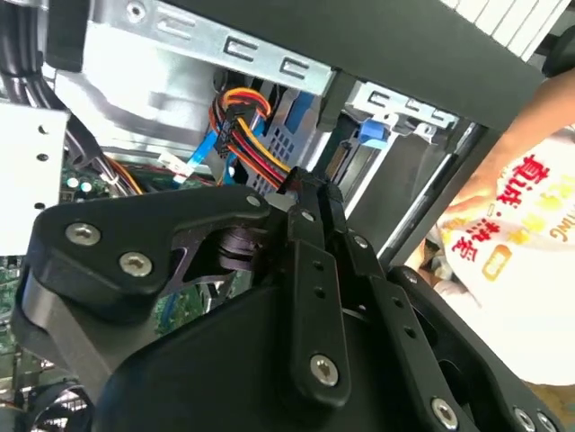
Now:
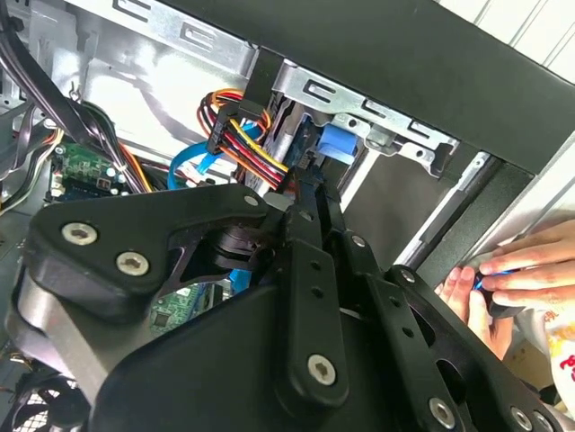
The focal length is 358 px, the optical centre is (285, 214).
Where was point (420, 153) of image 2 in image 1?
[427, 130]
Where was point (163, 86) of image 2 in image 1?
[114, 78]
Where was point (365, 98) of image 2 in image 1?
[409, 99]
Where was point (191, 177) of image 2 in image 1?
[182, 173]
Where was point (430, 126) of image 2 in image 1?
[446, 111]
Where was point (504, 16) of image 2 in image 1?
out of view
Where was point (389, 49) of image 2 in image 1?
[433, 61]
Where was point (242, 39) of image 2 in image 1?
[331, 67]
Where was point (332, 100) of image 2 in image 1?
[387, 105]
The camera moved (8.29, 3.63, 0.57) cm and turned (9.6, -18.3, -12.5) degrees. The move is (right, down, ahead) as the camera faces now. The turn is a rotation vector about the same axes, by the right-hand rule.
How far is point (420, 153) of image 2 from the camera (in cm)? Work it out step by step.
Match in image 1: (427, 130)
Lens distortion: small
Corrected for the turn = (427, 130) rotated by (-9.6, 18.3, 12.5) degrees = (591, 233)
Shift in x = 591 - 420 = 171 px
Pixels from centre = 591 - 285 = 306 px
Depth = (focal length · move right - pixels from centre · move ahead) / shift = (358 · 8.29 - 306 · 0.57) / 171 = (2967.82 - 174.42) / 171 = 2793.4 / 171 = 16.3 cm
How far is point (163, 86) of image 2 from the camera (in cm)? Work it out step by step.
Match in image 1: (114, 78)
Lens distortion: small
Corrected for the turn = (114, 78) rotated by (-9.6, 18.3, 12.5) degrees = (266, 133)
Shift in x = 266 - 163 = 103 px
Pixels from centre = 266 - 285 = -19 px
Depth = (focal length · move right - pixels from centre · move ahead) / shift = (358 · 8.29 - (-19) · 0.57) / 103 = (2967.82 - (-10.83)) / 103 = 2978.65 / 103 = 28.9 cm
